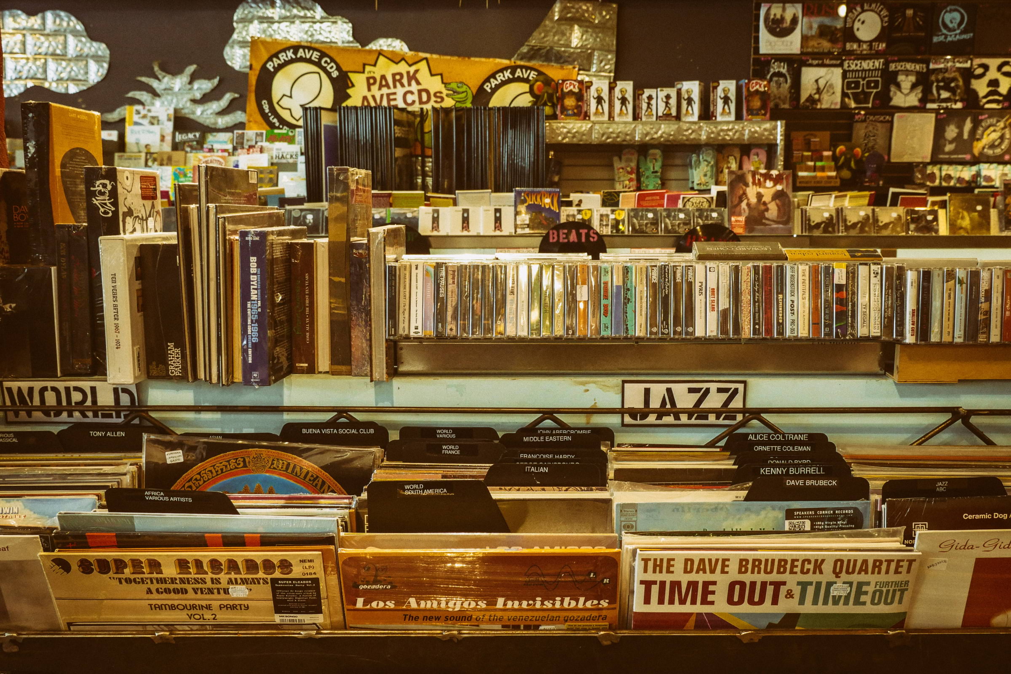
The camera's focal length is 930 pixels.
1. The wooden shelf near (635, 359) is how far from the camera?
126.1 centimeters
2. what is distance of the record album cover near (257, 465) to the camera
114.5 centimeters
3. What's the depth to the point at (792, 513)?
103.1 centimeters
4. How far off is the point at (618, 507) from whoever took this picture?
103.3 centimeters
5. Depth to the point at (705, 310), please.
120.5 centimeters
